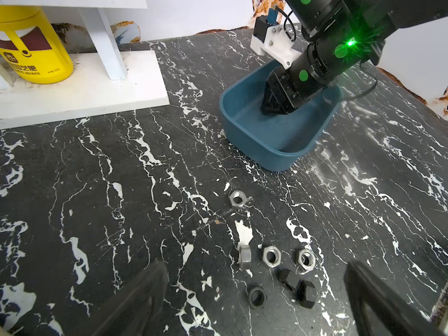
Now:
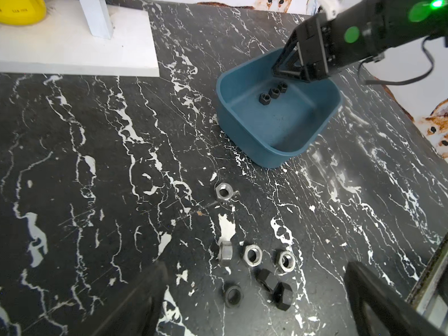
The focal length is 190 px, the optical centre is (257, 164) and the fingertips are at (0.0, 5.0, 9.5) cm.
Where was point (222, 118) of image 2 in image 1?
[229, 131]
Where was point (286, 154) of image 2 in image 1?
[292, 154]
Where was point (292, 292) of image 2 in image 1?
[315, 290]
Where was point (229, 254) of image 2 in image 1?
[248, 257]
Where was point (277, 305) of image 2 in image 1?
[301, 303]
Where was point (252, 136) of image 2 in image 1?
[257, 143]
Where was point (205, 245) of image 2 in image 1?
[225, 251]
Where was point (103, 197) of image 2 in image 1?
[131, 217]
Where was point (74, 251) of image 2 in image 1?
[110, 267]
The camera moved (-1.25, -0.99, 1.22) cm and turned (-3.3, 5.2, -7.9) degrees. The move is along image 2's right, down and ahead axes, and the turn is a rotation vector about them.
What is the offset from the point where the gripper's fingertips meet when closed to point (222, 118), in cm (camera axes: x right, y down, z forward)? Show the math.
Same point in image 1: (229, 131)
Lens distortion: small
Corrected for the turn = (229, 131) rotated by (3.3, -5.2, 7.9) degrees = (216, 114)
Parallax in x = 216 − 222 = -6 px, too small to triangulate
Depth ≈ 29.1 cm
Right of the camera ≈ -5.3 cm
Down from the camera ≈ -6.5 cm
Offset = (right, down, depth) − fingertips = (-5.3, -6.5, 29.1) − (0.0, 5.0, 9.5) = (-5.3, -11.5, 19.6) cm
If I closed now, would that point be between the fingertips? no
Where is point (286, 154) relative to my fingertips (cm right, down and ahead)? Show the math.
Same point in image 1: (292, 154)
Lens distortion: small, but non-square pixels can throw off triangulation
Depth ≈ 25.7 cm
Right of the camera = (x − centre x) × depth ÷ focal length = (286 − 257) × 25.7 ÷ 190 = 3.9 cm
Down from the camera = (y − centre y) × depth ÷ focal length = (154 − 164) × 25.7 ÷ 190 = -1.4 cm
Offset = (right, down, depth) − fingertips = (3.9, -1.4, 25.7) − (0.0, 5.0, 9.5) = (3.9, -6.4, 16.2) cm
If I closed now, would that point be between the fingertips? no
